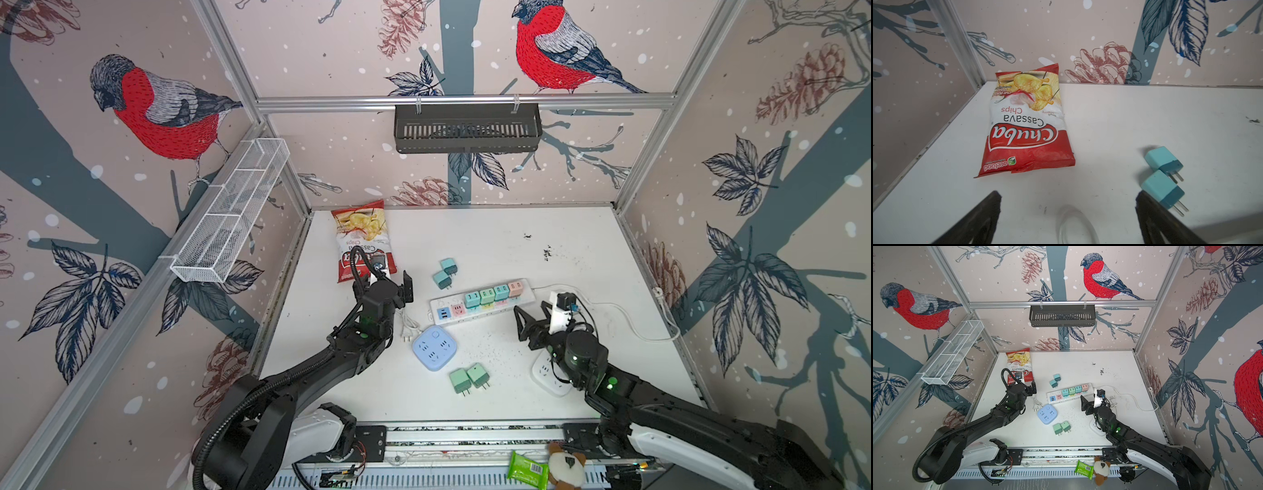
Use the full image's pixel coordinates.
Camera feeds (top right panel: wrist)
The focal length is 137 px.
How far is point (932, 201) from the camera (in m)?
0.234
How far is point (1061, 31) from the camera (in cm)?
42.0
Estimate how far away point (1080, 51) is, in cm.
45.1
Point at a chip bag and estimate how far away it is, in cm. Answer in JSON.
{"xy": [1029, 126], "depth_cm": 29.4}
